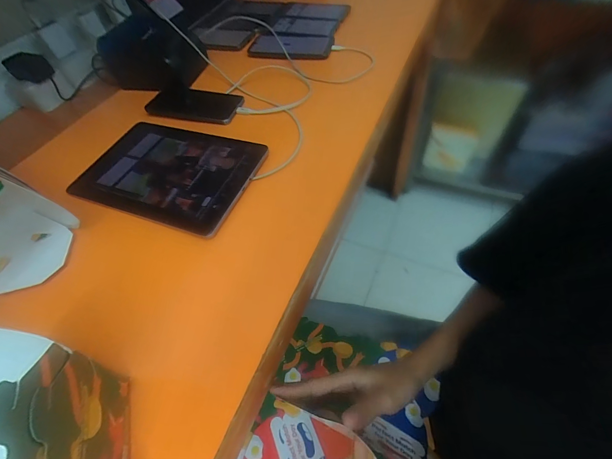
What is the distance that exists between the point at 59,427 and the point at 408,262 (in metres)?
1.191

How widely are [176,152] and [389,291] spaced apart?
1014 mm

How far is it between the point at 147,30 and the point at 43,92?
21.9 centimetres

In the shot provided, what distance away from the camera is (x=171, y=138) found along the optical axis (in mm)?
457

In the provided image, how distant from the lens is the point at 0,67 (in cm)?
53.8

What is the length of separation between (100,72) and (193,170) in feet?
1.216

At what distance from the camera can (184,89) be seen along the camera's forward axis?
1.794 ft

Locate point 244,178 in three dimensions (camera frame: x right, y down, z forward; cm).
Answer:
(-8.2, -6.8, 39.2)

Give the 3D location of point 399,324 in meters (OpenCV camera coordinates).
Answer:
(0.164, 0.166, 0.515)

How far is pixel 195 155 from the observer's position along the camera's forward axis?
427 millimetres

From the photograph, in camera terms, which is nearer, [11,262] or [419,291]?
[11,262]

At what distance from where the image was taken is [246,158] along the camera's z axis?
41.1 cm

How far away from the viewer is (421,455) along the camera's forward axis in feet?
1.217

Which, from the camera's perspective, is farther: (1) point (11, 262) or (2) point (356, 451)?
(1) point (11, 262)

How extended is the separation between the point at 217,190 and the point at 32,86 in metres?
0.454

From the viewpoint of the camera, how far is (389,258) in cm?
121.1

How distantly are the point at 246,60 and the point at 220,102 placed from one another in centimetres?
14.3

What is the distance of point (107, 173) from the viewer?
16.74 inches

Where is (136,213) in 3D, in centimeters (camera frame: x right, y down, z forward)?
(-21.8, -2.1, 37.8)

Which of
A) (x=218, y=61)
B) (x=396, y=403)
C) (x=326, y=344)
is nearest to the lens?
(x=396, y=403)

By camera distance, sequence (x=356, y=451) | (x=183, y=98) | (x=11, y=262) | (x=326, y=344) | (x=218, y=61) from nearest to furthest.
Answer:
(x=356, y=451), (x=11, y=262), (x=326, y=344), (x=183, y=98), (x=218, y=61)

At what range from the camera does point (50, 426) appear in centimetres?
15.7
